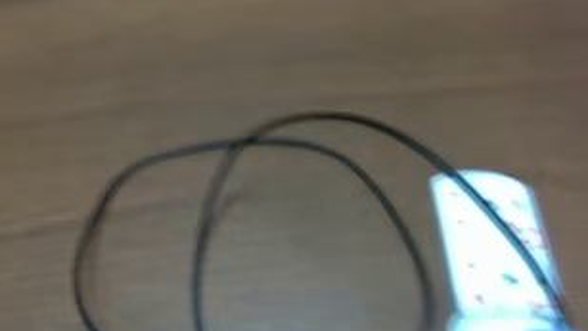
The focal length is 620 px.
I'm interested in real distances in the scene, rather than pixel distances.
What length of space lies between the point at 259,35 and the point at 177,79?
8.8 cm

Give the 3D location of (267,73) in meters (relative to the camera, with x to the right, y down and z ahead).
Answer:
(-0.025, -0.080, 0.556)

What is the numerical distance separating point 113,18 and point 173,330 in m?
0.33

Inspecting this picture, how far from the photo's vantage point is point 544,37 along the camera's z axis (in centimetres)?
57.2

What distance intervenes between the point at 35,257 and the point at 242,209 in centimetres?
16.7

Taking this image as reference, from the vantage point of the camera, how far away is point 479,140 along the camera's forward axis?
51.5 cm

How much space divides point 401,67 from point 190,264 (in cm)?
25.0

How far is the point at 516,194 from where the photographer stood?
458 mm

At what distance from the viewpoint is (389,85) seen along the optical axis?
1.793ft

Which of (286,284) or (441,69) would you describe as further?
(441,69)

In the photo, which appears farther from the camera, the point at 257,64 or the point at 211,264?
the point at 257,64

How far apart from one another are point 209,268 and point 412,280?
0.14 metres

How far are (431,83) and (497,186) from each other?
12.2cm

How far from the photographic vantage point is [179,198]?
487mm

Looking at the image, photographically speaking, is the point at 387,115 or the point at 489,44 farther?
the point at 489,44

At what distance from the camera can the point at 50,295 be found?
442 millimetres

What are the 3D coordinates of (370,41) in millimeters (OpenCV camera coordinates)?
(65, -109, 574)

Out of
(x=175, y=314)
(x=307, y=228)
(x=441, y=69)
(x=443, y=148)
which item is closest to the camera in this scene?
(x=175, y=314)

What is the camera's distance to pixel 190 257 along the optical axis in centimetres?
45.9

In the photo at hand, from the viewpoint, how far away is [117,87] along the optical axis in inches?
21.67

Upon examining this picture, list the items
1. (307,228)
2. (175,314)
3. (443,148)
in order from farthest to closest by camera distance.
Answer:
(443,148) → (307,228) → (175,314)

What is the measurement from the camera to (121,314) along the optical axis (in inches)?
17.08

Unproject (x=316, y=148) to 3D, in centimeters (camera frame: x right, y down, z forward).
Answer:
(1.7, -1.3, 51.3)
